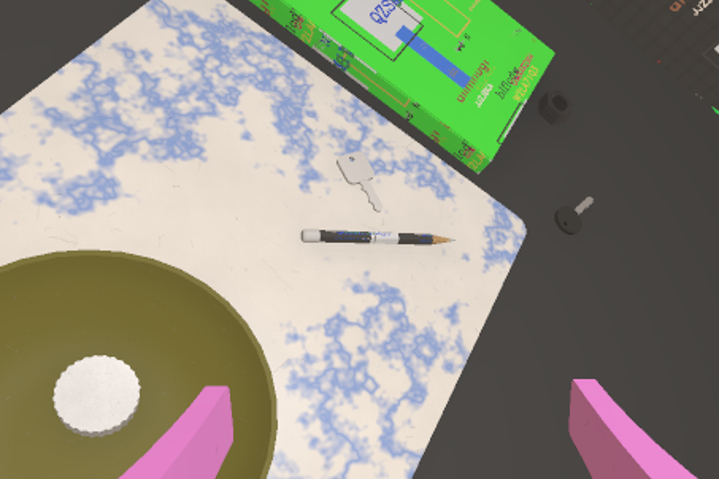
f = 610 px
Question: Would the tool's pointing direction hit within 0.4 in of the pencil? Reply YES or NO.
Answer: NO

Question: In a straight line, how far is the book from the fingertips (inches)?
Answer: Approximately 16.1 in

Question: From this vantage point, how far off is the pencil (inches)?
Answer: Approximately 16.0 in

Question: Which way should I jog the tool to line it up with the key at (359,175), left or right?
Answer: Left

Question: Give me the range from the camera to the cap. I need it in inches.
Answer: Approximately 11.7 in

